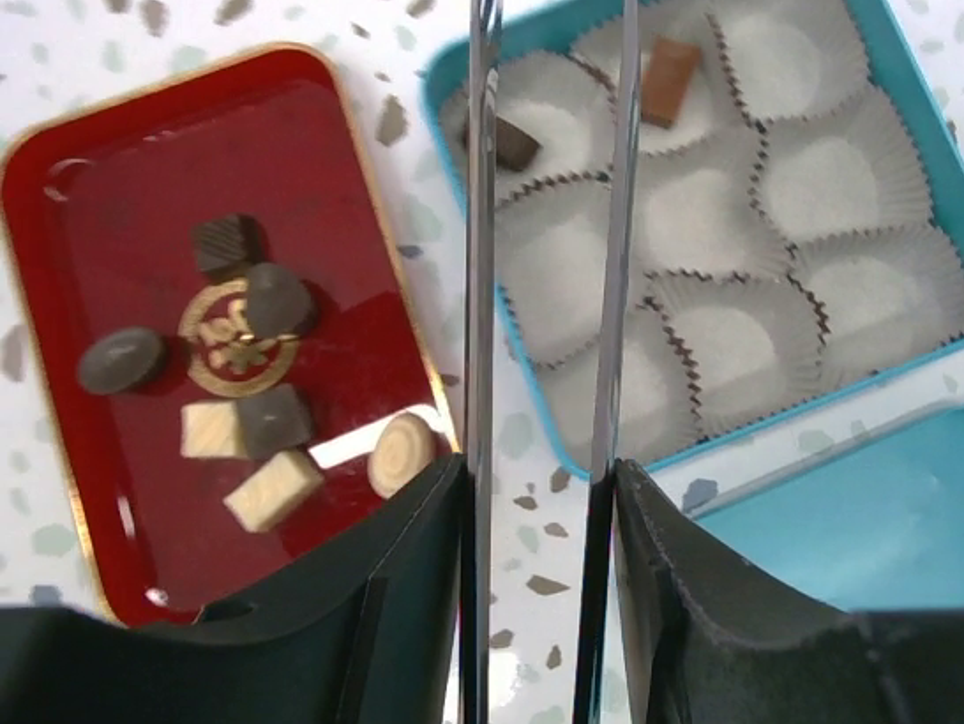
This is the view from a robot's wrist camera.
Based on this wrist cam shot, is the tray at (106, 214) left of where the TCP is now? Return a boolean. -> True
Right or left: which way to slide the gripper toward the chocolate at (271, 419)? -> left
how far do I still have to push forward to be even with the tray at (106, 214)
(in centimeters) Digits only. -> 18.9
